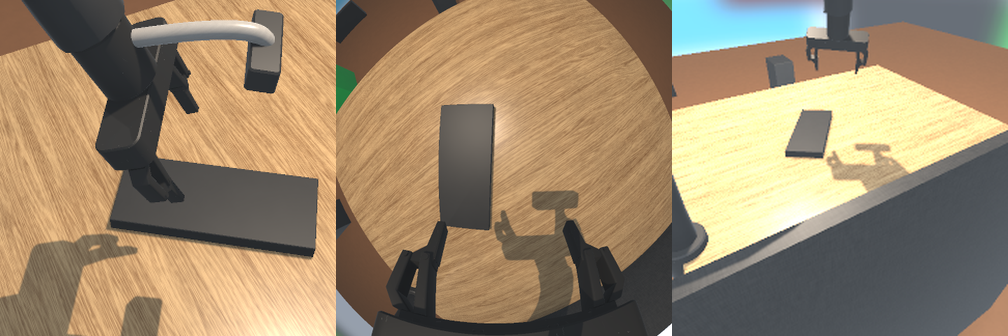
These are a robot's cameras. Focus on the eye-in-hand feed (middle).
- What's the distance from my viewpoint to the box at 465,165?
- 30.8 centimetres
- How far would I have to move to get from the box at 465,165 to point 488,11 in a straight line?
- 40.3 centimetres
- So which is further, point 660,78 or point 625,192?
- Point 660,78
